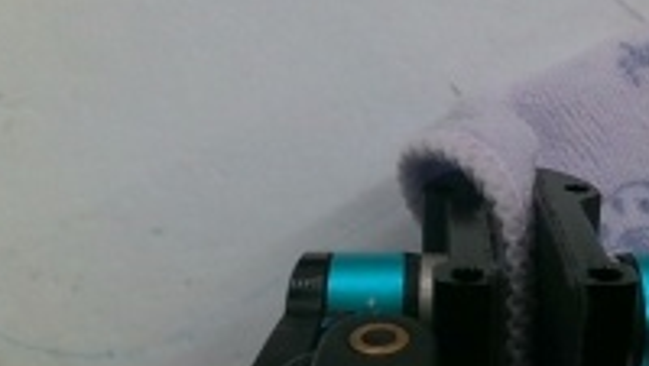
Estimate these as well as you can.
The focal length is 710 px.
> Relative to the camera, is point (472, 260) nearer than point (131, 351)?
Yes
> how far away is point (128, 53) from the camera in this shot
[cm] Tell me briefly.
Close to 14.3 cm.
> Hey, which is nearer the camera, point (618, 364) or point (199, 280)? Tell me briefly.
The nearer one is point (618, 364).
